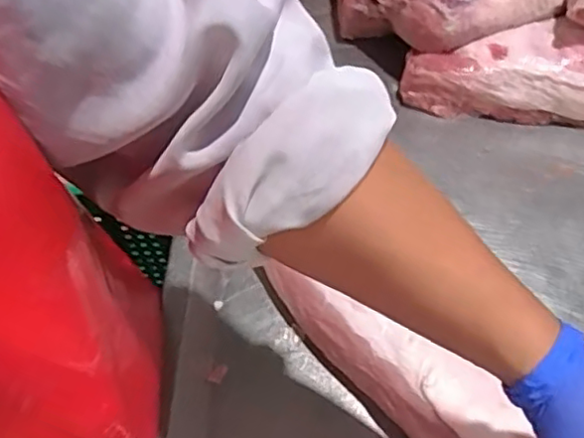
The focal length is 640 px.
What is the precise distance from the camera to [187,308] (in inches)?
23.51

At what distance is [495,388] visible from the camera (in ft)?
1.52

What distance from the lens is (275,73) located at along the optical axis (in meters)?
0.32

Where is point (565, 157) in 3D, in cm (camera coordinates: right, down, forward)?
(33.9, -7.5, 76.4)

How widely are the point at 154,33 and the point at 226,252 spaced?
10.8 centimetres

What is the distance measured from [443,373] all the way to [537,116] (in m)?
0.44

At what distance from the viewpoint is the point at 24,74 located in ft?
0.89

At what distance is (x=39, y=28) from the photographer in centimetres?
25.9

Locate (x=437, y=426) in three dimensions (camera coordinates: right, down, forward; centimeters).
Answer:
(11.4, 16.1, 47.7)

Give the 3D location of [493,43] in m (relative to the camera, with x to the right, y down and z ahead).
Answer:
(0.249, -0.214, 0.775)

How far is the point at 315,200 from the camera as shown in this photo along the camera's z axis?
0.31 metres

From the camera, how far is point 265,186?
0.996 ft

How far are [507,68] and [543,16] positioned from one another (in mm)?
93

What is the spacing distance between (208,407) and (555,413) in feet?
1.04

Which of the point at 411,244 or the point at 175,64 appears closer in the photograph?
the point at 175,64

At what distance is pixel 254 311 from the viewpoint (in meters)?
0.61

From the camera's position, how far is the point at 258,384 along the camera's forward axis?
1.834 ft

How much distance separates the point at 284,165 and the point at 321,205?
0.090 ft

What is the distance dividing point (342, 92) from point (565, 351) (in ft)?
0.58
